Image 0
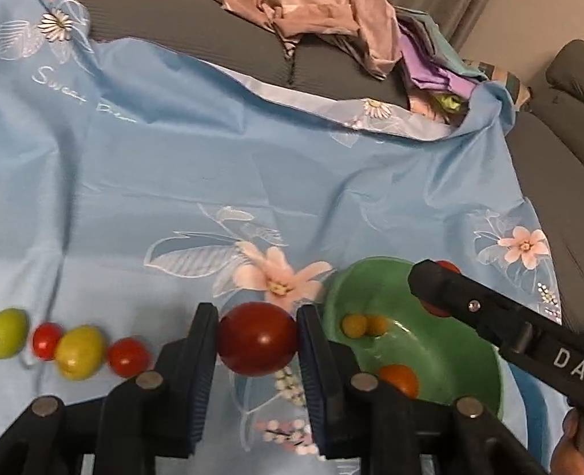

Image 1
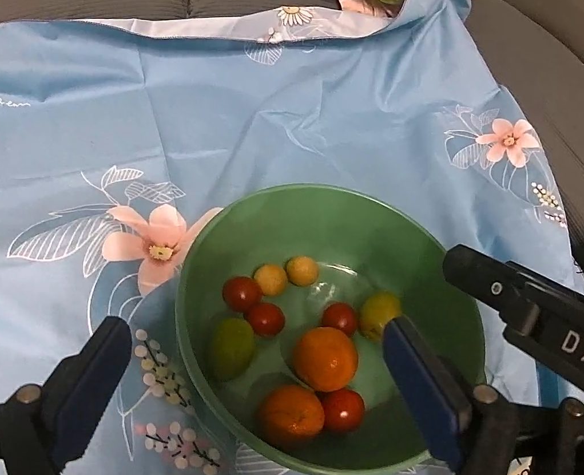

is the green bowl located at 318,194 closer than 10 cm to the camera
nope

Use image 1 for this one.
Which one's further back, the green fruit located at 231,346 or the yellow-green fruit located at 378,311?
yellow-green fruit

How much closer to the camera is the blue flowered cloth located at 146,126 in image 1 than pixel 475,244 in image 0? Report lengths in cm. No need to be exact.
24

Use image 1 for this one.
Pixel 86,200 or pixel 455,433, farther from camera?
pixel 86,200

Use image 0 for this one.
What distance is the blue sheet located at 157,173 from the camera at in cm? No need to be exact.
40

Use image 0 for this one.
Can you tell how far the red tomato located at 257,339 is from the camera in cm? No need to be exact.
11

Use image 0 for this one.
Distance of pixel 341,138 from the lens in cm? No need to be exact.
62

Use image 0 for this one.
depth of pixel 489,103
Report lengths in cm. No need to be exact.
63

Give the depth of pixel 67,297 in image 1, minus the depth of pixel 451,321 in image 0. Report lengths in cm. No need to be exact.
-13

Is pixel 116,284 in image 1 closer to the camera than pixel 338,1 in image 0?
yep

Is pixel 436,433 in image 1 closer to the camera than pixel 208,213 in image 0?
yep

